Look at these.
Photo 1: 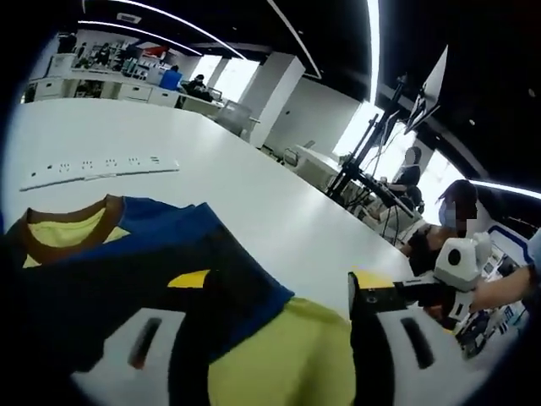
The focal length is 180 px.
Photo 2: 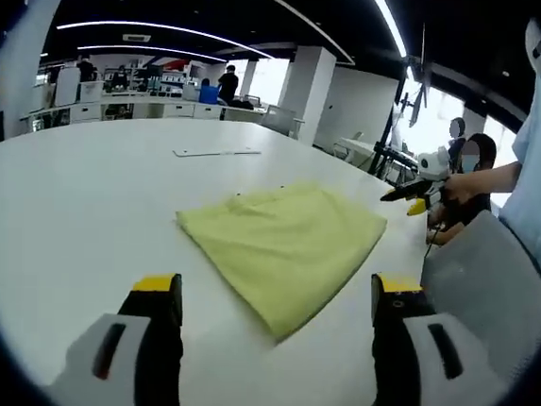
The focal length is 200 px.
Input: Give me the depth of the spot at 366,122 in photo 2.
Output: 4.20 metres
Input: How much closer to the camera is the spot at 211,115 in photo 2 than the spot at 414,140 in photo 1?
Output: 1.11 metres
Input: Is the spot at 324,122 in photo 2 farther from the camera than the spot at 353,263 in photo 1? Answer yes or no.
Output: Yes
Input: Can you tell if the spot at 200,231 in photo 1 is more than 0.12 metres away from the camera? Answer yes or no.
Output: Yes
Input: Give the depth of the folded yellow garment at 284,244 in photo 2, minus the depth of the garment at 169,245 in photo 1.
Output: 0.13 metres
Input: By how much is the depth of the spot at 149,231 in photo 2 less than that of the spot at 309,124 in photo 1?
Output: 4.20 metres
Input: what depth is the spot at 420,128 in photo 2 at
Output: 3.12 metres
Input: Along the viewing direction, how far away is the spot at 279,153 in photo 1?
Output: 4.71 metres
